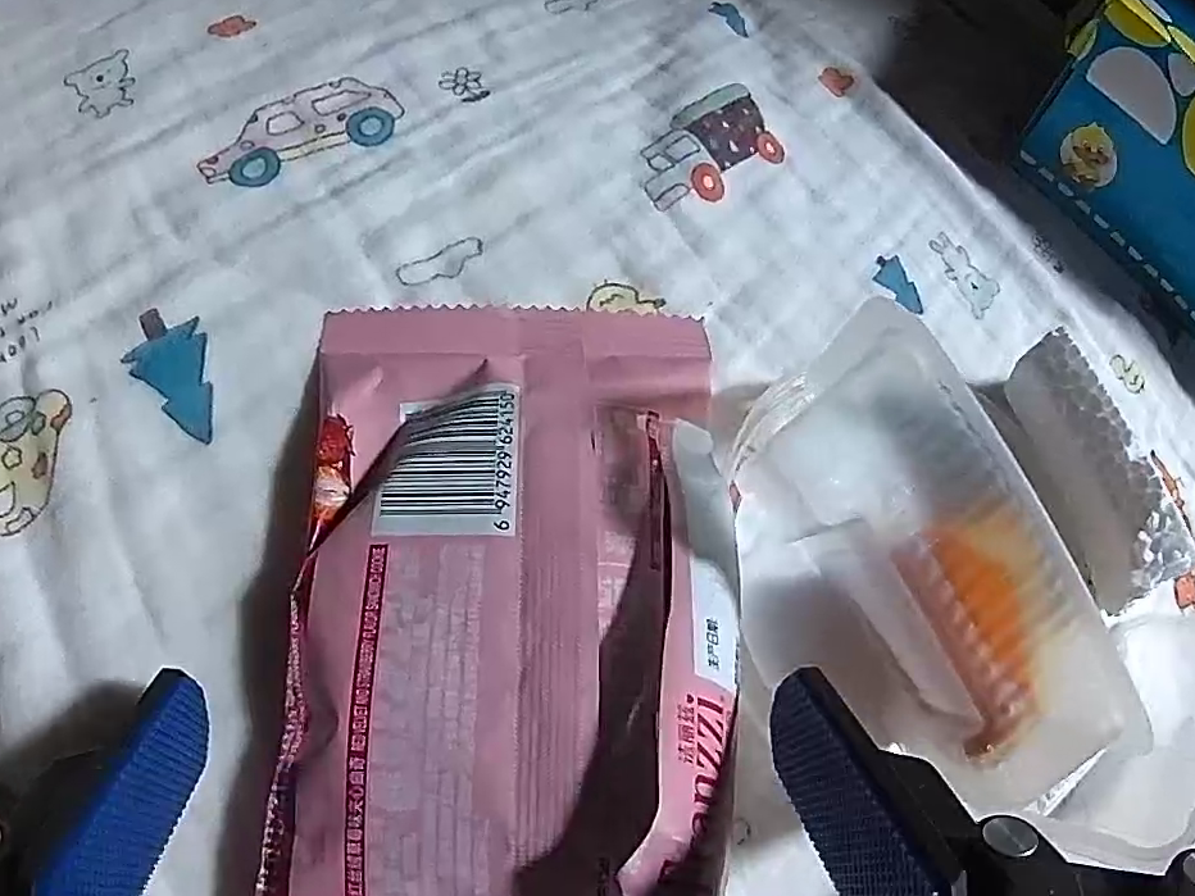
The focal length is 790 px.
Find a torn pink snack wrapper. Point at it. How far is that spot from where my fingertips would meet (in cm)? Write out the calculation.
Where the fingertips would meet: at (480, 672), depth ≈ 13.1 cm
Torn pink snack wrapper: at (500, 782), depth ≈ 10.5 cm
Forward = object depth - fingertip depth = 10.5 - 13.1 = -2.6 cm
Right of the fingertips ≈ 0.3 cm
Down from the fingertips ≈ 1.0 cm
Total distance = √(forward² + right² + down²) = √((-2.6)² + 0.3² + 1.0²) = 2.8 cm
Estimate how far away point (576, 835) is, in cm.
10.2
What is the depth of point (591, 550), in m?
0.12
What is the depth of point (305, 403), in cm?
14.9
